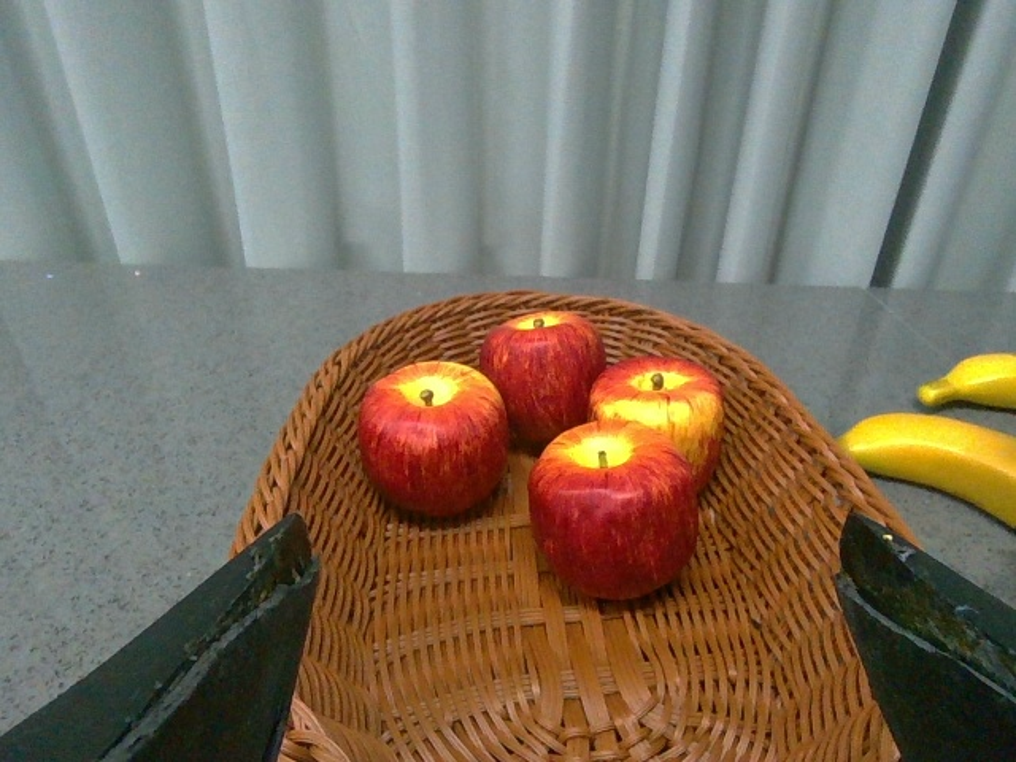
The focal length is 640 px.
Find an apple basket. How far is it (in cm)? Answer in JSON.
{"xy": [453, 650], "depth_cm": 24.7}
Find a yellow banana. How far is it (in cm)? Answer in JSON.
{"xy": [981, 380], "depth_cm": 42.2}
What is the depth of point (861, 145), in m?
0.579
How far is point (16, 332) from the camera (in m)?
0.513
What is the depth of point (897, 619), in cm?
8.5
